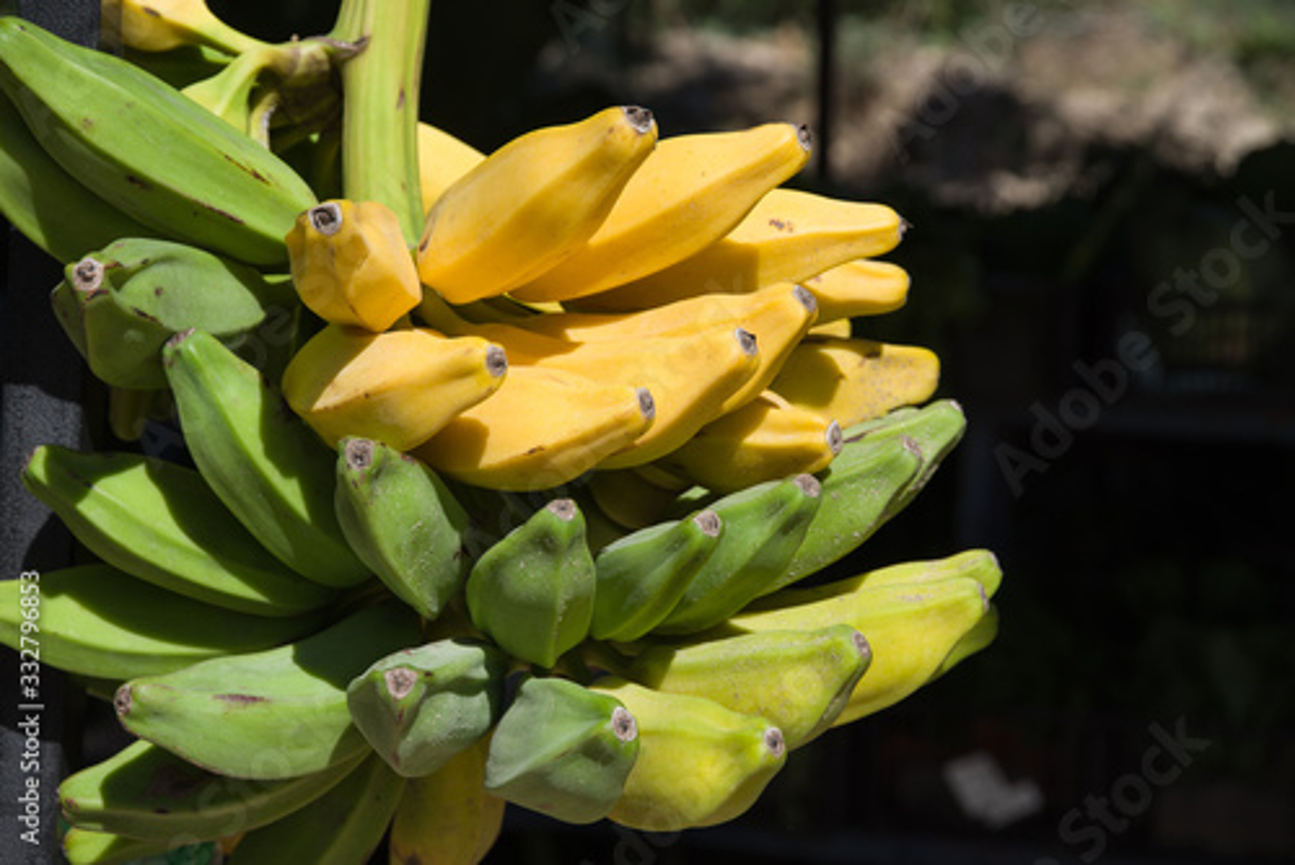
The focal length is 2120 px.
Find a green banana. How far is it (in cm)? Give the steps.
Position in the image: (167, 529)
Opposite edges: (29, 457), (317, 607)
Size in the image = sqrt((317 - 29)^2 + (607 - 457)^2) = 325 px
Physical size: about 10.9 cm
Distance from the camera = focal length * physical size / size in the image = 2120 * 10.9 / 325 = 71.1 cm
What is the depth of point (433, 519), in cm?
68.9
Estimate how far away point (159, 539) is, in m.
0.707
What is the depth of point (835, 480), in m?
0.755
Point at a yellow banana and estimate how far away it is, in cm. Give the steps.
Position in the image: (767, 249)
Opposite edges: (576, 304), (897, 213)
Size in the image = sqrt((897 - 576)^2 + (304 - 213)^2) = 334 px
Physical size: about 12.1 cm
Distance from the camera = focal length * physical size / size in the image = 2120 * 12.1 / 334 = 76.8 cm
